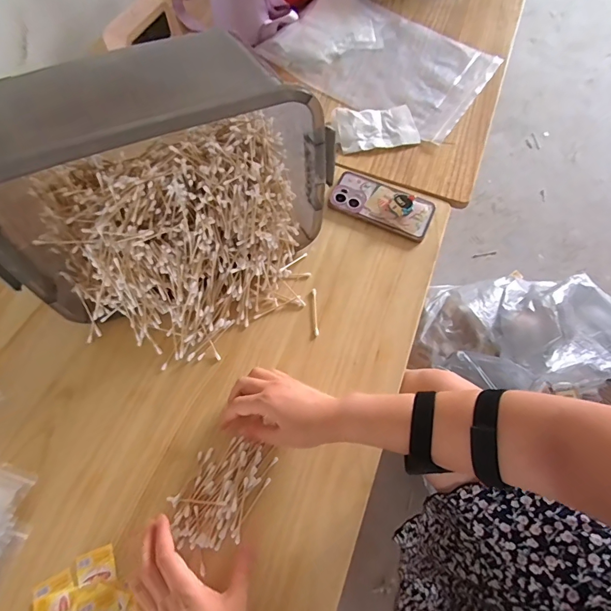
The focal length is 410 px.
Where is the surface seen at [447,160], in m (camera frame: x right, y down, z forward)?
(0.247, -0.252, 0.706)

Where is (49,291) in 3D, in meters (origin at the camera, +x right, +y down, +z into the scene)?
(-0.300, -0.017, 0.486)

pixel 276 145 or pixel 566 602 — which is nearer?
pixel 566 602

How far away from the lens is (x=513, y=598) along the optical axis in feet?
1.391

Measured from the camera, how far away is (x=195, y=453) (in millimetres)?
492

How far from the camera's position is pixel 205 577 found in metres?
0.434

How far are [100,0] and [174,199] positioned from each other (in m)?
0.592

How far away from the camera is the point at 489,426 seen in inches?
13.18

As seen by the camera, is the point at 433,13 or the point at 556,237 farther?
the point at 556,237

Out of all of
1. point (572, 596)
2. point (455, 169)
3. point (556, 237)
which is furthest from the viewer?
point (556, 237)

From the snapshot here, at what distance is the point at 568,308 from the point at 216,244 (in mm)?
768

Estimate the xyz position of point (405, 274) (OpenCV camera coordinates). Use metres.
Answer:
(0.149, -0.045, 0.598)

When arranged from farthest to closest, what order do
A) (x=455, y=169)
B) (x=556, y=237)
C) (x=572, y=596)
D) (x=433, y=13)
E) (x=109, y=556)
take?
1. (x=556, y=237)
2. (x=433, y=13)
3. (x=455, y=169)
4. (x=109, y=556)
5. (x=572, y=596)

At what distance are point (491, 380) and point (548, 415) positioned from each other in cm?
56.5

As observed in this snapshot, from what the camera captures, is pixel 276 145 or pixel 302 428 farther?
pixel 276 145

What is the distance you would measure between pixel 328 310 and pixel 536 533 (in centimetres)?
35.1

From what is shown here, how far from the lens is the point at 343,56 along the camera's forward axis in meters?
0.816

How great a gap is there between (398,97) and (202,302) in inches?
21.90

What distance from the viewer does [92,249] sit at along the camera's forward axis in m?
0.500

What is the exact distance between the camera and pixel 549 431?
30.4 cm

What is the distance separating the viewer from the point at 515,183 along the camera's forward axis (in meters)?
1.441

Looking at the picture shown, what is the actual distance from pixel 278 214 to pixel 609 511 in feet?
1.509

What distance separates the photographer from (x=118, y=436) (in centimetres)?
49.7
